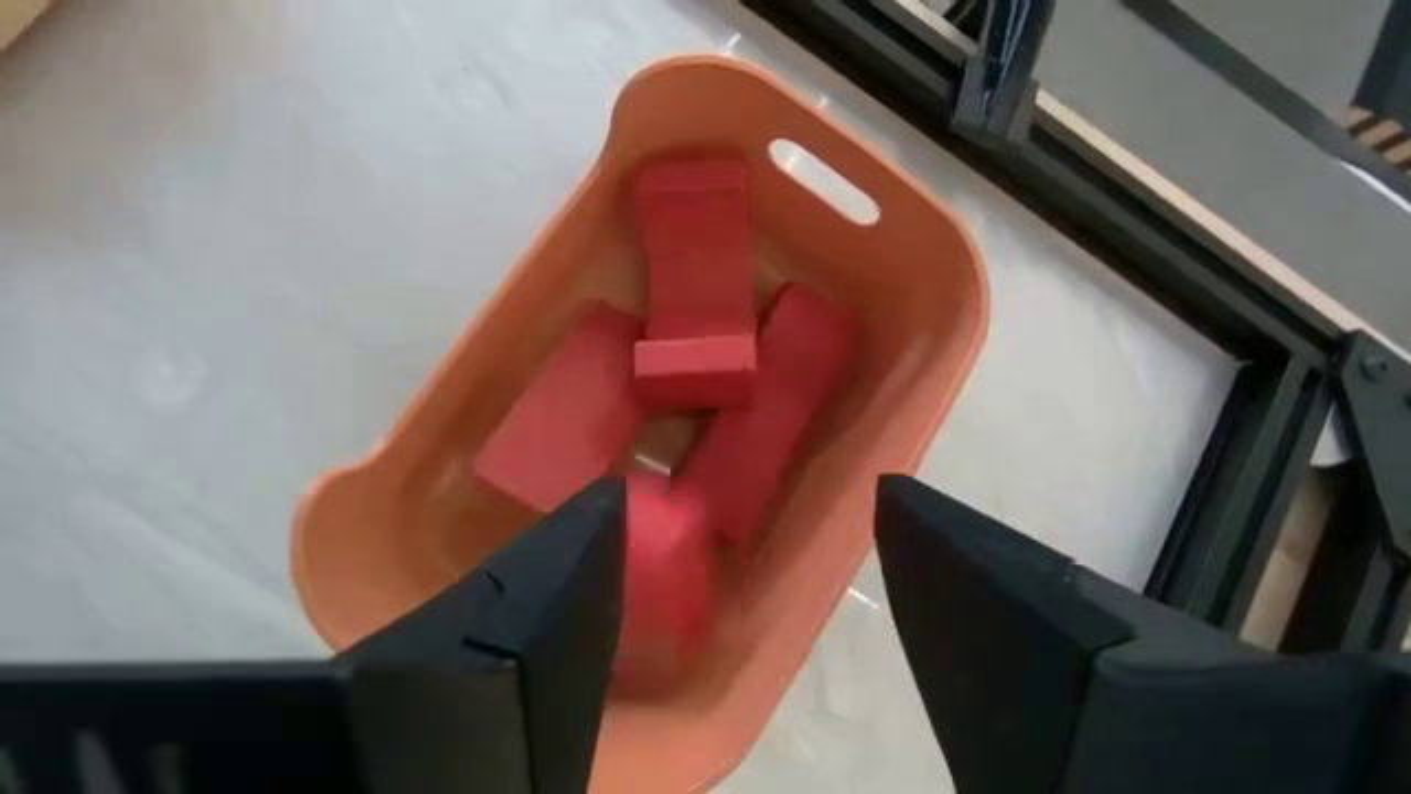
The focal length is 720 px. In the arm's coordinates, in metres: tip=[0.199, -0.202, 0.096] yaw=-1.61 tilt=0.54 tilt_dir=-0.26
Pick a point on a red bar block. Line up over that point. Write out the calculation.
Red bar block: pixel (669, 574)
Spot straight below the gripper: (702, 514)
Gap right in the picture ≈ -0.009 m
Gap up in the picture ≈ -0.014 m
Picture right, in the arm's axes = (cos(yaw), sin(yaw)) = (cos(-1.61), sin(-1.61)) = (-0.039, -0.999)
Picture up, in the arm's axes = (-sin(yaw), cos(yaw)) = (0.999, -0.039)
Move = gap right × picture right + gap up × picture up = -0.009 × (-0.039, -0.999) + (-0.014) × (0.999, -0.039) = (-0.014, 0.010) m
New position = tip + move = (0.199, -0.202) + (-0.014, 0.010) = (0.185, -0.192) m
Length of the move = √((-0.014)² + 0.010²) = 0.017 m
Lined up already (within 0.02 m)? 0.017 < 0.02, so yes
